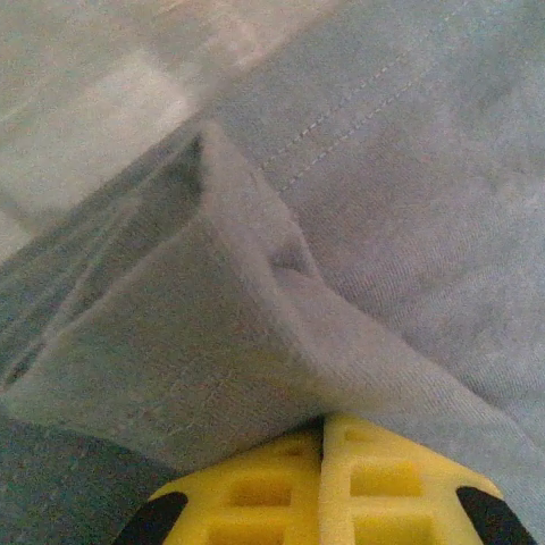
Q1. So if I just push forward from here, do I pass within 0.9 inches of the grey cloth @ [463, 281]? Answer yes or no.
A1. no

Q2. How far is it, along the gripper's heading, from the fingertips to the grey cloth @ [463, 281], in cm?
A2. 2.8 centimeters

